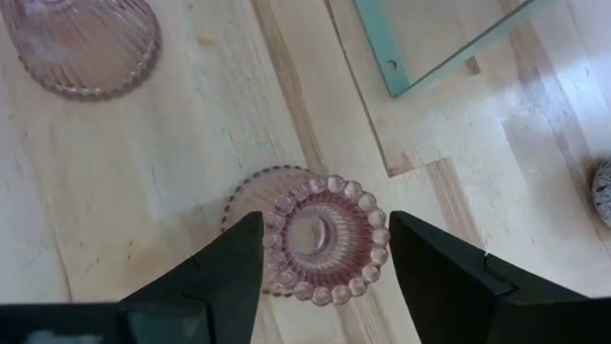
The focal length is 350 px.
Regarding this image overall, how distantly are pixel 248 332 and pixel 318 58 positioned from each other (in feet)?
0.536

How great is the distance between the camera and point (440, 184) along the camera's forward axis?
212 millimetres

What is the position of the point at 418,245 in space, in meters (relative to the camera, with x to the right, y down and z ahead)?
(0.027, 0.018, 0.086)

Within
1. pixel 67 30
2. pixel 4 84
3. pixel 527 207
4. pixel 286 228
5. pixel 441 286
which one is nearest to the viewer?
pixel 441 286

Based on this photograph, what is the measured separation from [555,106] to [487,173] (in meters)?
0.073

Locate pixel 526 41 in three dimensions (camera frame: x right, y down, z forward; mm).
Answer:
(151, -89, 238)

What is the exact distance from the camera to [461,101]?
22.2 cm

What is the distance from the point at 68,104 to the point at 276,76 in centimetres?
11.0

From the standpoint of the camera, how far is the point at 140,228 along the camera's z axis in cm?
17.7

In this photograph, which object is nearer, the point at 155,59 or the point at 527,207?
the point at 155,59

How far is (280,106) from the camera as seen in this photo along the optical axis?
19.9 cm

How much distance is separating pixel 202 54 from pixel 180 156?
59 mm

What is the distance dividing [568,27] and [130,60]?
11.37 inches

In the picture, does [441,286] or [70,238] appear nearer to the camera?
[441,286]

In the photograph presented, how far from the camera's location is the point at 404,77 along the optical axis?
0.217 meters

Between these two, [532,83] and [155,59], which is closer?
[155,59]

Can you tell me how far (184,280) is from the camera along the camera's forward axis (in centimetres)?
6.4

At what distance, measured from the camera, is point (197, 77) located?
0.630ft

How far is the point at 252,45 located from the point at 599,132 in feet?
0.787

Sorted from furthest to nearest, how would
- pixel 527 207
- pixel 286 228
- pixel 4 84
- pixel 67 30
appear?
pixel 527 207 → pixel 4 84 → pixel 67 30 → pixel 286 228

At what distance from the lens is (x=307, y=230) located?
0.114 m

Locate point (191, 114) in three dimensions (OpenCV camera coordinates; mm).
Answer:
(-62, -31, 189)

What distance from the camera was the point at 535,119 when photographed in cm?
23.1
